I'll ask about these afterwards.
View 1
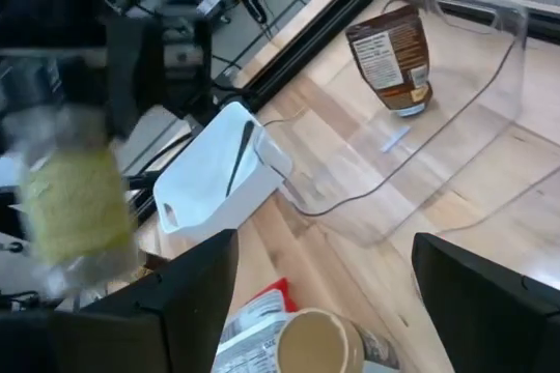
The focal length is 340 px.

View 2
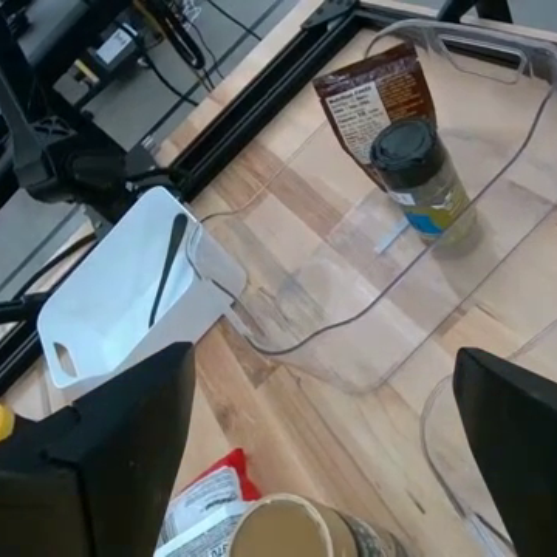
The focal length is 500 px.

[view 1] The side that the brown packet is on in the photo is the right.
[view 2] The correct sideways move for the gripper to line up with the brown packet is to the right.
